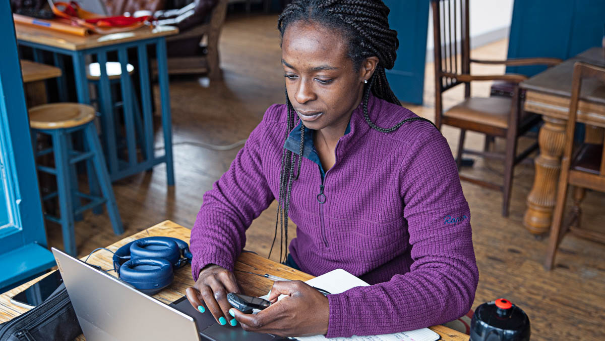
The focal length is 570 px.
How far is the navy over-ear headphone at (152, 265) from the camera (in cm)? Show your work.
Edge pixels: (112, 257), (191, 257)
Actual size across the line of sight ≈ 16.2 cm
Size in the image = 191 - 112 = 79 px
Depth = focal length · actual size / size in the image = 570 · 16.2 / 79 = 116.9 cm
